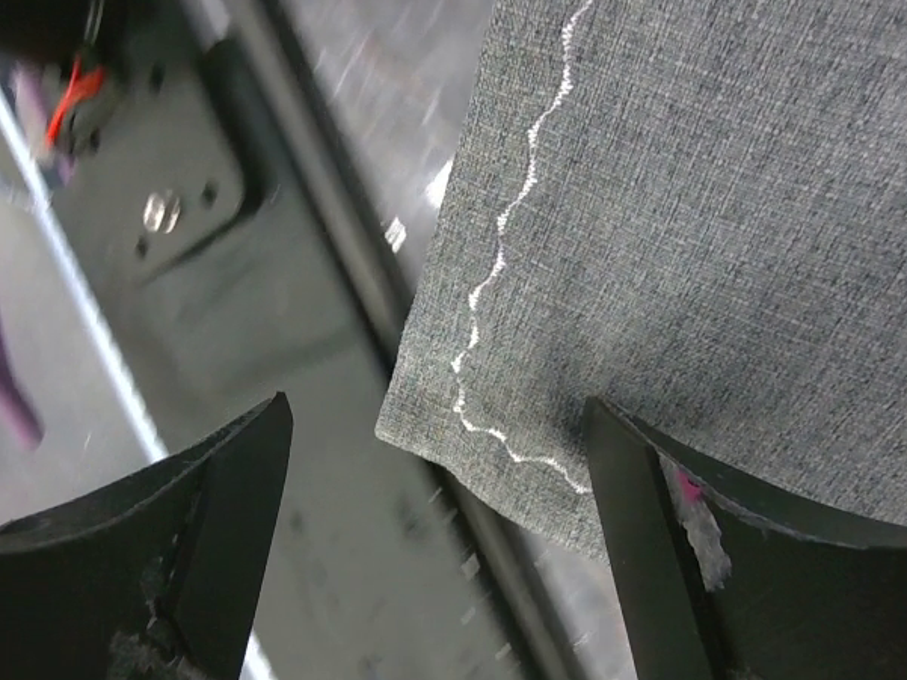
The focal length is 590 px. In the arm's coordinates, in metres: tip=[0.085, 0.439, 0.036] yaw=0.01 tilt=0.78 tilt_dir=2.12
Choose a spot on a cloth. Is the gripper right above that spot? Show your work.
Cloth: at (682, 237)
Where the gripper would land: (474, 386)
Error right in the picture: about 0.052 m
Error up in the picture: about 0.044 m
Picture right, in the arm's axes = (cos(yaw), sin(yaw)) = (cos(0.01), sin(0.01)) = (1.000, 0.010)
Picture up, in the arm's axes = (-sin(yaw), cos(yaw)) = (-0.010, 1.000)
Move = error right * picture right + error up * picture up = 0.052 * (1.000, 0.010) + 0.044 * (-0.010, 1.000) = (0.052, 0.045) m
New position = tip + move = (0.085, 0.439) + (0.052, 0.045) = (0.137, 0.484) m
Distance to move = sqrt(0.052^2 + 0.045^2) = 0.069 m
Lined up (within 0.02 m)? 0.069 >= 0.02, so no
